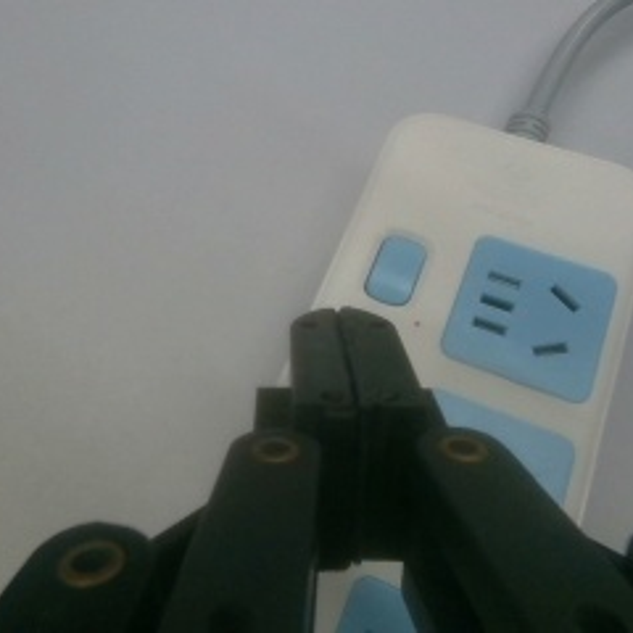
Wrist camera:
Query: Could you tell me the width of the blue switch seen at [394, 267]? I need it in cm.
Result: roughly 1.2cm
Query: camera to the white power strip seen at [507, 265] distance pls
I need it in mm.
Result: roughly 140mm
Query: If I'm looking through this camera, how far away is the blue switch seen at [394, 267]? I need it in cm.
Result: roughly 14.2cm
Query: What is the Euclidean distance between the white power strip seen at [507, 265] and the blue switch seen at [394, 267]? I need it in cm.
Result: roughly 2.7cm
